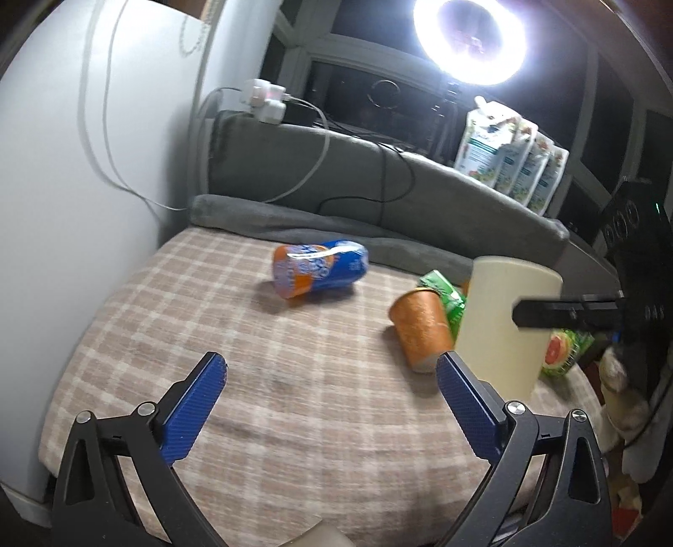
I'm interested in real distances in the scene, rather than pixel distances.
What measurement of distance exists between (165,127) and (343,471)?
0.513 meters

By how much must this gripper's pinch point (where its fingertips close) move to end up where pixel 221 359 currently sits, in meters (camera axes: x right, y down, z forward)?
(-0.051, 0.001, -0.024)

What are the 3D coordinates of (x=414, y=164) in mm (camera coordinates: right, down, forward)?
(142, -200, 401)

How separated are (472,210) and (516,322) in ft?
1.268

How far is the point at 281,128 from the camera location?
14.92 inches

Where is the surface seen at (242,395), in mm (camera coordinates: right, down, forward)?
(-80, 102, 204)

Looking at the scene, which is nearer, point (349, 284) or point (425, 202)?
point (349, 284)

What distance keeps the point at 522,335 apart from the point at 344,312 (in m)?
0.233

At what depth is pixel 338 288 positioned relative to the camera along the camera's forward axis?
1.231 ft

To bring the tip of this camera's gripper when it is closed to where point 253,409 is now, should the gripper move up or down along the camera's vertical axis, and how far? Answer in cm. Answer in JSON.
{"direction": "down", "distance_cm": 7.7}

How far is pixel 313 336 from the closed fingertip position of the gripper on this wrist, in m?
0.161

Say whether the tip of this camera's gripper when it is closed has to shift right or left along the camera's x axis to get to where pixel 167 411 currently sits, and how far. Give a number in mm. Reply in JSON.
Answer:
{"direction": "left", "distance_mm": 53}

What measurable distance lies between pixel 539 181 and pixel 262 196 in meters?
0.688

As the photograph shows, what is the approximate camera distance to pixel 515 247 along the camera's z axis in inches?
18.37

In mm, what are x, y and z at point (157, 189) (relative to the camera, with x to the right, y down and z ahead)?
(-299, -154, 350)

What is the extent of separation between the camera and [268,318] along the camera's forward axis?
28.9 cm

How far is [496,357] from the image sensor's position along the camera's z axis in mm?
133

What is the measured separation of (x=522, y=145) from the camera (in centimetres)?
44.2

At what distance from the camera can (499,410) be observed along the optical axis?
0.064 metres

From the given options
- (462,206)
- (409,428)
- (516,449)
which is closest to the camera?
(516,449)

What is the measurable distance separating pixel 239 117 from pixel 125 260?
1.009 feet

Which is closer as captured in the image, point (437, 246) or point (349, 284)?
point (349, 284)

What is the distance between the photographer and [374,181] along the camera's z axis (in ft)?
1.384

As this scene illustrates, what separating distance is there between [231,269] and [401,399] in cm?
27.5

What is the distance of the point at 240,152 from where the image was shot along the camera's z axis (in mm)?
402

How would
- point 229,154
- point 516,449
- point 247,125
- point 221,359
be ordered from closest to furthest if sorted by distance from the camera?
1. point 516,449
2. point 221,359
3. point 247,125
4. point 229,154

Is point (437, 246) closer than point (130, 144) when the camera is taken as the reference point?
No
